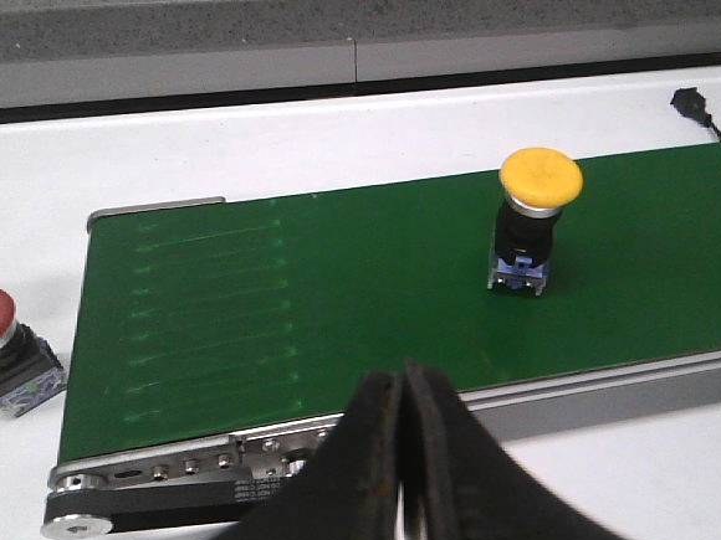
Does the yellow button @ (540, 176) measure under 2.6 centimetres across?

No.

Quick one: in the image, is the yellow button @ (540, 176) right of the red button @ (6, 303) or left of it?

right

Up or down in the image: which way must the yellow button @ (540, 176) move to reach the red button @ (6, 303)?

down

